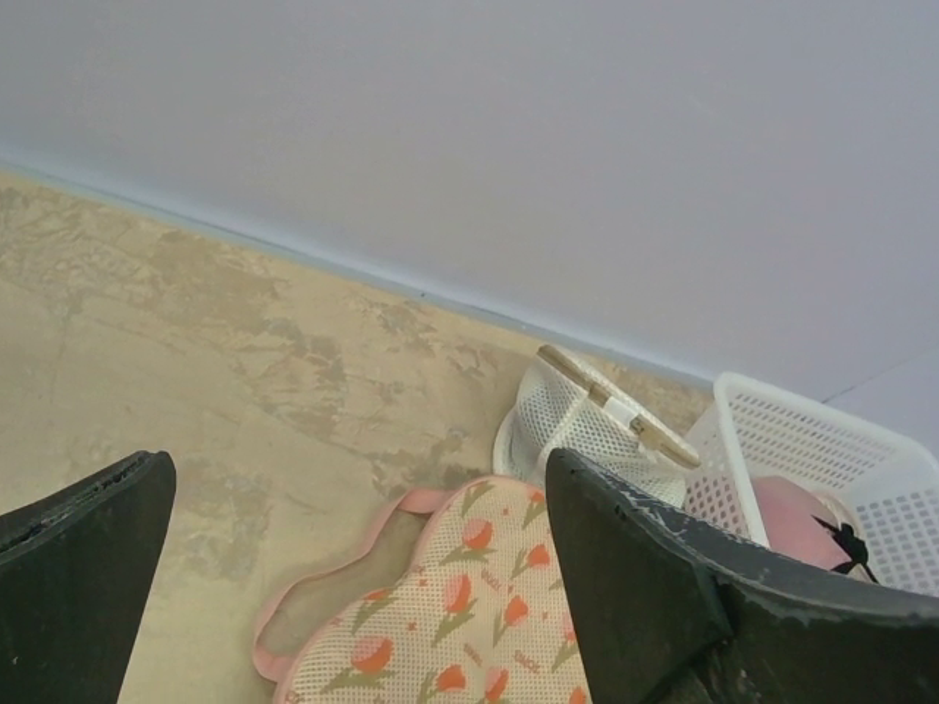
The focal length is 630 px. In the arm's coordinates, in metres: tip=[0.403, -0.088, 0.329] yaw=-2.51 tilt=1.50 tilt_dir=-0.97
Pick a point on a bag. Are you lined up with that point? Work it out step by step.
Bag: pixel (459, 637)
Going straight down, the gripper lands at: (156, 684)
Gap right in the image ≈ 0.180 m
Gap up in the image ≈ 0.034 m
Image right, in the arm's axes = (cos(yaw), sin(yaw)) = (cos(-2.51), sin(-2.51)) = (-0.807, -0.590)
Image up, in the arm's axes = (-sin(yaw), cos(yaw)) = (0.590, -0.807)
Move = gap right × image right + gap up × image up = 0.180 × (-0.807, -0.590) + 0.034 × (0.590, -0.807) = (-0.125, -0.134) m
Target = tip + move = (0.403, -0.088) + (-0.125, -0.134) = (0.278, -0.222) m
Distance to move = √((-0.125)² + (-0.134)²) = 0.183 m
Lined up (within 0.02 m)? 0.183 ≥ 0.02, so no
